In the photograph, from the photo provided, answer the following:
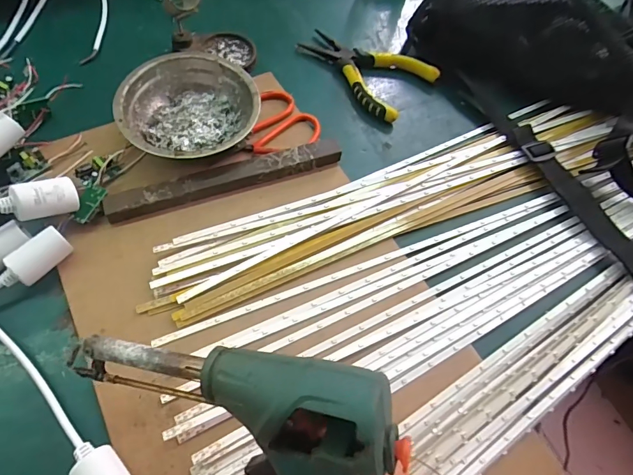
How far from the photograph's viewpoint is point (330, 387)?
0.18 m

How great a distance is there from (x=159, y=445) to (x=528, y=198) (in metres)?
0.38

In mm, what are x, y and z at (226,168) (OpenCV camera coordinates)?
(-81, -62, 367)

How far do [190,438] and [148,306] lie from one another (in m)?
0.10

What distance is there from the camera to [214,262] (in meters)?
0.33

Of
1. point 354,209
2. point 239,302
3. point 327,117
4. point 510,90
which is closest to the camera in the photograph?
point 239,302

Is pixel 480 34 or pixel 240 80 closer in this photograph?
pixel 240 80

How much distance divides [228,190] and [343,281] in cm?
13.0

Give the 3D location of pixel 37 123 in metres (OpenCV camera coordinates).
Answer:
(-0.270, -0.111, 0.380)

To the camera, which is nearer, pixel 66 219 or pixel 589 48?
pixel 66 219

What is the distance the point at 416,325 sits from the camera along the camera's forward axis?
1.104ft

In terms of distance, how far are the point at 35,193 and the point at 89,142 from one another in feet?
0.32

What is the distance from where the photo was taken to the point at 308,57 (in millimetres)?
475

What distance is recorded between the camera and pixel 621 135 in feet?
1.32

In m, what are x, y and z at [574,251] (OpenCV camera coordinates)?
(0.220, 0.012, 0.382)

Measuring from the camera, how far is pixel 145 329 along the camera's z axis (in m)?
0.31

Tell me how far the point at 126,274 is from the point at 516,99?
441 millimetres

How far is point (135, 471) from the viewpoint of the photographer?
0.26 metres

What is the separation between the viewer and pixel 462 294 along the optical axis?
0.35m

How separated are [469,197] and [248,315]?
232mm

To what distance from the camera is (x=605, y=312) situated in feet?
1.17

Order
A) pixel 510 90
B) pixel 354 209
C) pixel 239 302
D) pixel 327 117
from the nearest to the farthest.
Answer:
pixel 239 302, pixel 354 209, pixel 327 117, pixel 510 90

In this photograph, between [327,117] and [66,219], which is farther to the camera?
[327,117]
